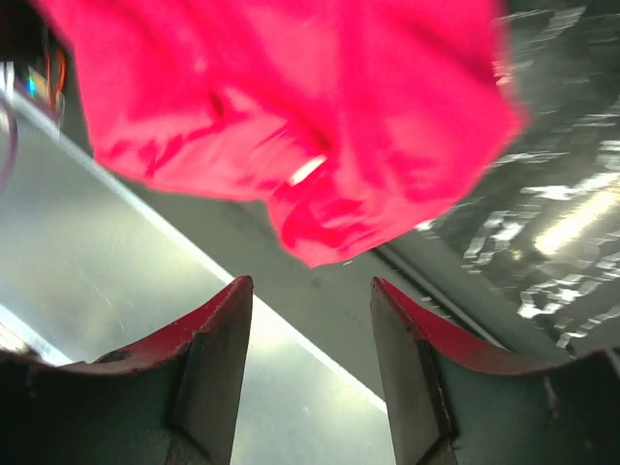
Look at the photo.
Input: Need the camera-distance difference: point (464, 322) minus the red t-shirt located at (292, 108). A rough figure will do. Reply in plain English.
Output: The depth of point (464, 322) exceeds that of the red t-shirt located at (292, 108) by 4 cm.
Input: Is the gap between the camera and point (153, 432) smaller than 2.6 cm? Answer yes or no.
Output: No
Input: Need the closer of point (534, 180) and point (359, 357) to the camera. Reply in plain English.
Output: Of the two, point (534, 180) and point (359, 357), the one nearest the camera is point (534, 180).
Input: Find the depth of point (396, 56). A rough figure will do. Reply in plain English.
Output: From the look of it, point (396, 56) is 23 cm from the camera.
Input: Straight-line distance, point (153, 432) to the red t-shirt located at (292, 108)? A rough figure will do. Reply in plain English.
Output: The red t-shirt located at (292, 108) lies at a distance from point (153, 432) of about 24 cm.
